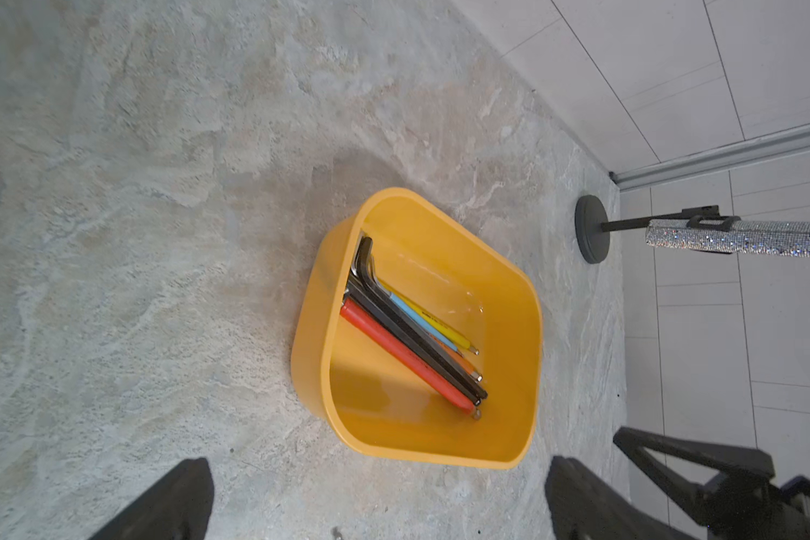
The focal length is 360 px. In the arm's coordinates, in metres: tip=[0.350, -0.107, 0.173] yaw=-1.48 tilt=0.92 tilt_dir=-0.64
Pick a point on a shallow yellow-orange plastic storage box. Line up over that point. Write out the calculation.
Shallow yellow-orange plastic storage box: pixel (358, 389)
Where the gripper would land: (201, 394)
Offset right in the image: about 0.115 m
Offset up in the image: about -0.008 m
Image right, in the arm's axes = (cos(yaw), sin(yaw)) = (cos(-1.48), sin(-1.48)) = (0.091, -0.996)
Image up, in the arm's axes = (-sin(yaw), cos(yaw)) = (0.996, 0.091)
Move = offset right * image right + offset up * image up = 0.115 * (0.091, -0.996) + (-0.008) * (0.996, 0.091) = (0.002, -0.115) m
New position = tip + move = (0.350, -0.107) + (0.002, -0.115) = (0.352, -0.222) m
Distance to move = sqrt(0.002^2 + (-0.115)^2) = 0.115 m
Lined up to begin with (within 0.02 m)? 0.115 >= 0.02, so no
